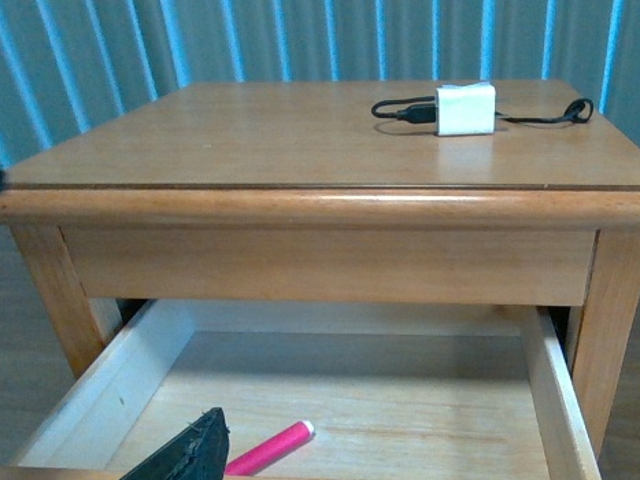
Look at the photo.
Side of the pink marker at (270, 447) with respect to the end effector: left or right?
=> To bring the tool in line with the pink marker at (270, 447), nudge it left.
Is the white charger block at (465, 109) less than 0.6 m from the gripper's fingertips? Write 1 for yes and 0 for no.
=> 1
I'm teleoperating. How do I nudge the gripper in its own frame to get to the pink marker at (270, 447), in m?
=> Using the gripper's own axes, the move from the fingertips to the pink marker at (270, 447) is 0.106 m to the left, 0.238 m down and 0.230 m forward.
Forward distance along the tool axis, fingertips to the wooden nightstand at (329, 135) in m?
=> For the fingertips to be even with the wooden nightstand at (329, 135), the arm must advance 0.396 m.
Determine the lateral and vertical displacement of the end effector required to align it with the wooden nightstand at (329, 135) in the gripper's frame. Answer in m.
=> To center the wooden nightstand at (329, 135) on the tool axis, the gripper moves 0.067 m to the left and 0.041 m down.
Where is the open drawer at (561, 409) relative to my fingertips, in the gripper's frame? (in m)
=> The hand-frame displacement from the fingertips to the open drawer at (561, 409) is 0.103 m to the right, 0.181 m down and 0.210 m forward.
